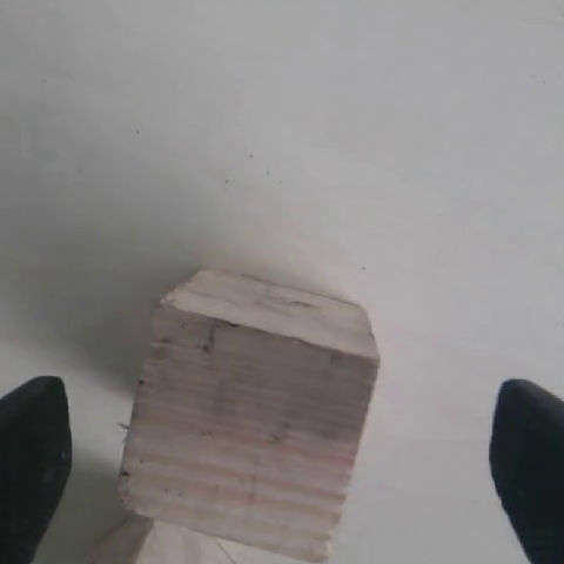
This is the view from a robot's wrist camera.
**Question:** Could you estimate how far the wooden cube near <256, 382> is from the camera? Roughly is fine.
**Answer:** 12 centimetres

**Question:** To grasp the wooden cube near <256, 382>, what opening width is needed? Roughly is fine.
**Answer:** 5 centimetres

